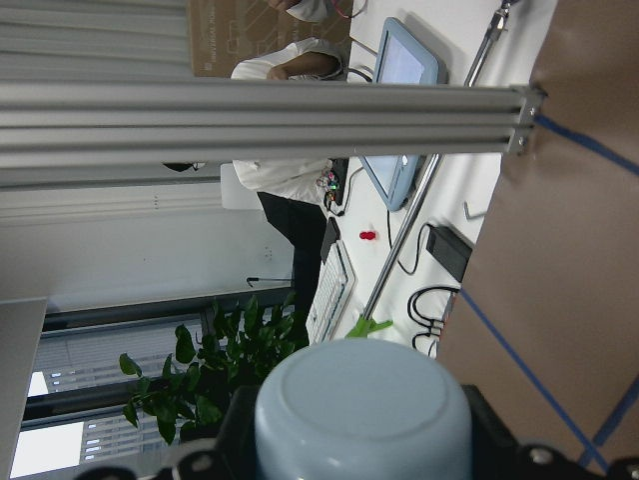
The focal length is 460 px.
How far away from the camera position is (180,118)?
36.3 cm

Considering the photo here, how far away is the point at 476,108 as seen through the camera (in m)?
0.444

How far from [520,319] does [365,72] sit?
27.25 inches

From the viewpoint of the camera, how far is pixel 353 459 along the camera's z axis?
0.334 ft

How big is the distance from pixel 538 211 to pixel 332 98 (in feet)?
0.826

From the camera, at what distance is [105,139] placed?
35.4 centimetres

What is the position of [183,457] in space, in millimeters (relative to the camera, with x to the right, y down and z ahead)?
(-32, 51, 108)

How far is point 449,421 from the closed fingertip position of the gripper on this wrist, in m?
0.053

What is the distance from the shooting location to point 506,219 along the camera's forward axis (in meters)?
0.531

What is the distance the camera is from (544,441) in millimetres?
503

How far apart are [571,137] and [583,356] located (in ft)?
0.689

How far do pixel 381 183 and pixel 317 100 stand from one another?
1.831ft

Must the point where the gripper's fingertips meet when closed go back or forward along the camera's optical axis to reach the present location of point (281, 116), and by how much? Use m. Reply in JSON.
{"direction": "forward", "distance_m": 0.227}

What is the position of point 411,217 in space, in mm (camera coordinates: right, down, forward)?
(150, -37, 772)

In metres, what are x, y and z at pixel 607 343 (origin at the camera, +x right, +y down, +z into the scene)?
(0.260, 0.094, 0.421)

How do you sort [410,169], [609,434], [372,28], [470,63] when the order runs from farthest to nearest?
[372,28]
[410,169]
[470,63]
[609,434]

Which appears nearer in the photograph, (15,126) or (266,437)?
(266,437)

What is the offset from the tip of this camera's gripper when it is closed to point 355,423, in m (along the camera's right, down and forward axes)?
(-0.004, -0.014, -0.050)

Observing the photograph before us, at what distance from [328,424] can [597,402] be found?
1.410ft

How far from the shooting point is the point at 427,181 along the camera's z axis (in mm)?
727

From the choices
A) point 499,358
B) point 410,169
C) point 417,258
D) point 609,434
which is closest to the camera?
point 609,434

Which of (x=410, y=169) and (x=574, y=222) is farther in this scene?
(x=410, y=169)

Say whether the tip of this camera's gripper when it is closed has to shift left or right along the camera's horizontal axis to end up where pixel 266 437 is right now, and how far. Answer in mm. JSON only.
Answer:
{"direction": "left", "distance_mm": 25}

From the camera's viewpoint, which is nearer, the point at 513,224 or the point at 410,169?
the point at 513,224

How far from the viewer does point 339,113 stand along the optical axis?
0.402m

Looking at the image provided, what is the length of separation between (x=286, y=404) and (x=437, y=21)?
0.780 m

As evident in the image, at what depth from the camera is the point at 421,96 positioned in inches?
16.41
